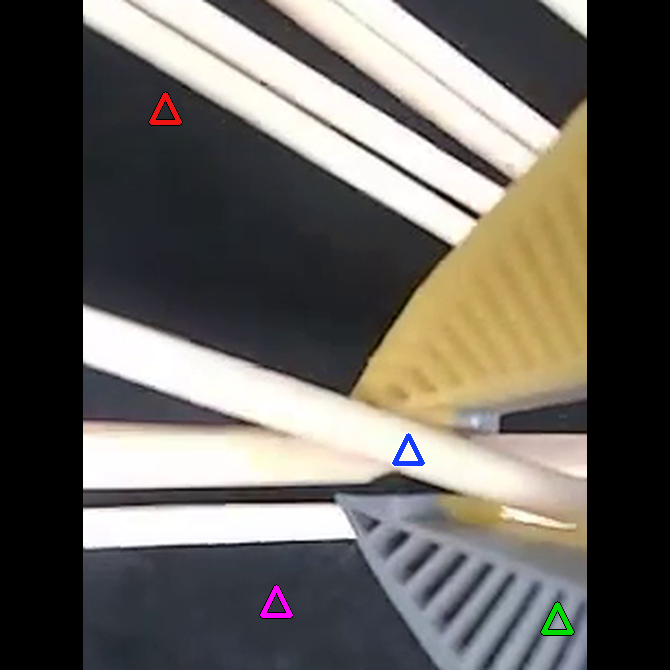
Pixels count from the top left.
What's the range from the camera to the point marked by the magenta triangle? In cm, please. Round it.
15 cm

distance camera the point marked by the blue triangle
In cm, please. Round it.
12 cm

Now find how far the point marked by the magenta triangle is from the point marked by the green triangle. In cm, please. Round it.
7 cm

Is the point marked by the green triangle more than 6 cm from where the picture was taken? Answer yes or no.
Yes

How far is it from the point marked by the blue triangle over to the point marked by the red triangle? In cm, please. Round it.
6 cm

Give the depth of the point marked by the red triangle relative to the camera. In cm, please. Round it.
15 cm

